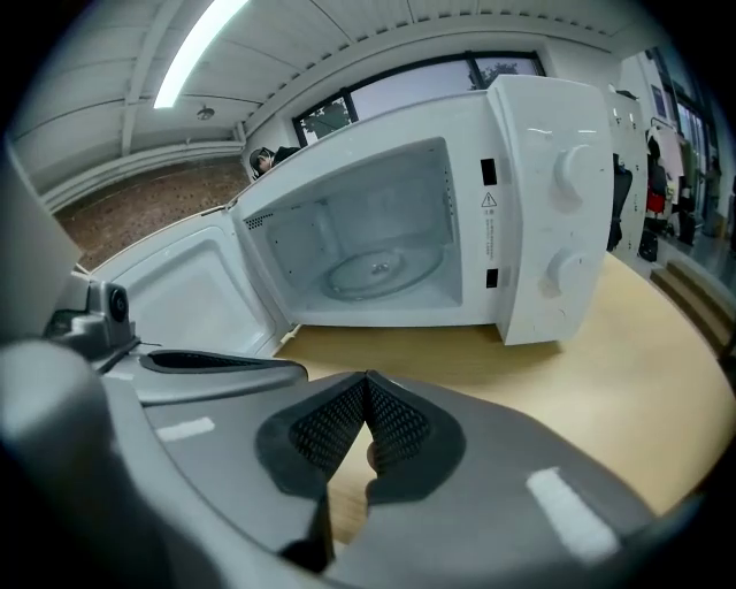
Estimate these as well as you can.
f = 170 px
the surface at x=263, y=223 to the surface at x=453, y=326 dist	0.338 m
line length the white microwave at x=460, y=219 to the surface at x=526, y=312	0.108 m
est. distance the surface at x=377, y=178 to the surface at x=211, y=311	0.410 m
farther target (the surface at x=453, y=326, the white microwave at x=460, y=219)	the surface at x=453, y=326
the surface at x=526, y=312 z-depth	0.131 m
